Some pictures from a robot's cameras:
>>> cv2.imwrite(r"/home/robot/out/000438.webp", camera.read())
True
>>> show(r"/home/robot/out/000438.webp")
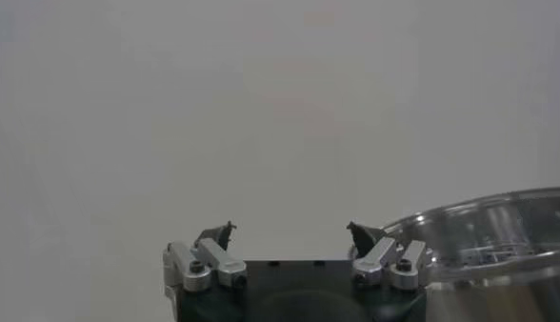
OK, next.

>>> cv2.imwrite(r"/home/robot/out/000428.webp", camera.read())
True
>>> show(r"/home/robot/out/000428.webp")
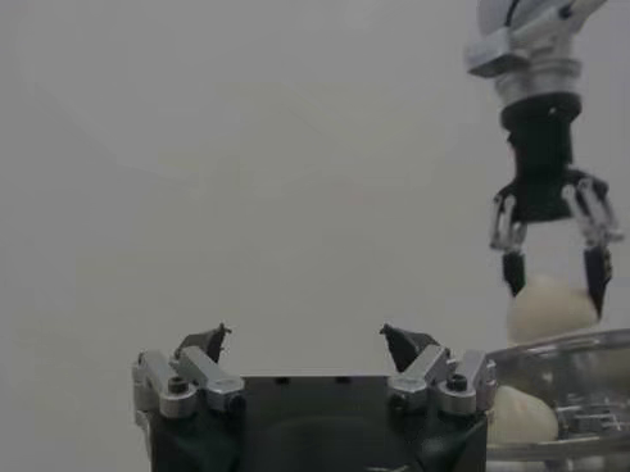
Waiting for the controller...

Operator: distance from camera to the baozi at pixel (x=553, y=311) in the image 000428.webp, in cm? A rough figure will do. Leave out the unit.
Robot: 36
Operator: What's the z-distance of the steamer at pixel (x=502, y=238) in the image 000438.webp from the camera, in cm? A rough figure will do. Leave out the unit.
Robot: 45
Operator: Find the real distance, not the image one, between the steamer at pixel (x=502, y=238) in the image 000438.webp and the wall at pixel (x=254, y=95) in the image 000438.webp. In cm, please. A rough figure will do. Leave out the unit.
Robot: 46
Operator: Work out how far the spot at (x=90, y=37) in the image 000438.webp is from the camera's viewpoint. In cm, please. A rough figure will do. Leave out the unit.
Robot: 53
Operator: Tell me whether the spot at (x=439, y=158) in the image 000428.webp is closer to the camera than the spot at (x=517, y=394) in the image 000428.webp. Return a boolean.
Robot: False
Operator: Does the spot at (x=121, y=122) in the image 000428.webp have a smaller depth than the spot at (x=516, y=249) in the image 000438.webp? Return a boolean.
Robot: False
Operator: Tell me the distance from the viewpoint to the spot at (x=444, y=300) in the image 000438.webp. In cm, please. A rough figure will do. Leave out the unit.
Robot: 27
